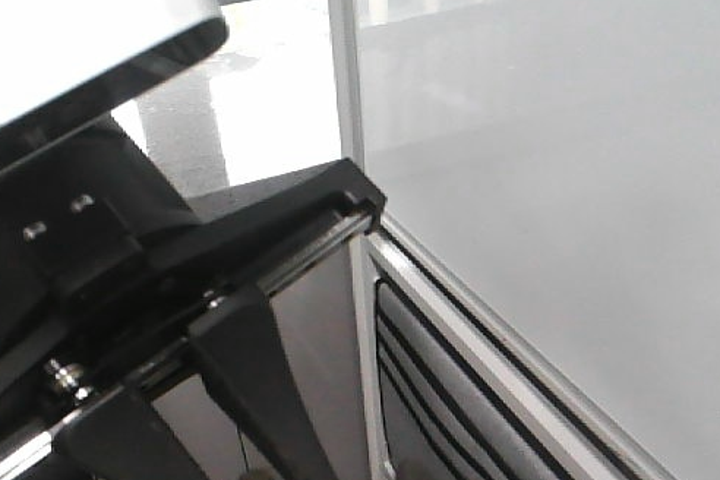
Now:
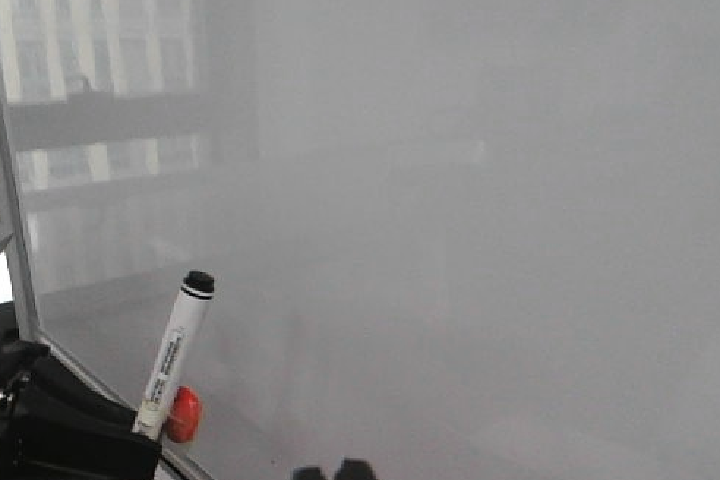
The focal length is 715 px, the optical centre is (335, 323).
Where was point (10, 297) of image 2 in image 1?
[340, 154]
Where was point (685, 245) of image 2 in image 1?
out of view
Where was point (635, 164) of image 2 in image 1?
out of view
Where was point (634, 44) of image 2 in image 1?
out of view
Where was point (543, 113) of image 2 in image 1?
out of view
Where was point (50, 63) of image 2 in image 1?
out of view
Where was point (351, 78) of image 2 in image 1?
out of view
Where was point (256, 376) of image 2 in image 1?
[715, 301]
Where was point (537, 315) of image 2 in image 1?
out of view
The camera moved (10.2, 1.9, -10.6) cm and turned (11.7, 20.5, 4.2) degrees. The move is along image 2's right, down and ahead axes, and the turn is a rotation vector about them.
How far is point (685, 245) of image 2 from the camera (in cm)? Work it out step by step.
In image 1: out of view, so can't triangulate
Depth by eye ≈ 23.9 cm
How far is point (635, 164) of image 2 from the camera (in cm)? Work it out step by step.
In image 1: out of view, so can't triangulate
Depth by eye ≈ 24.3 cm
